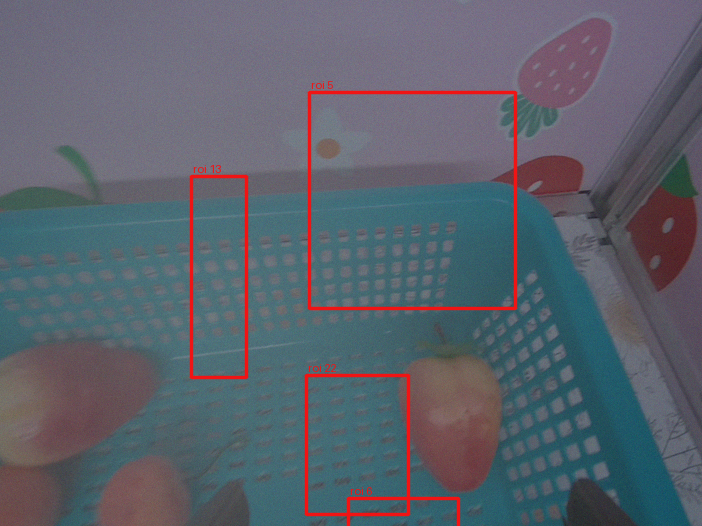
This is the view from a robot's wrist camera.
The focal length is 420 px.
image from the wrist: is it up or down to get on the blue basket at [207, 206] Up, in the image.
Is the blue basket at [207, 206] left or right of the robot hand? Left, I think.
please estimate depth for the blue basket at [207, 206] The camera is 216 mm from the blue basket at [207, 206].
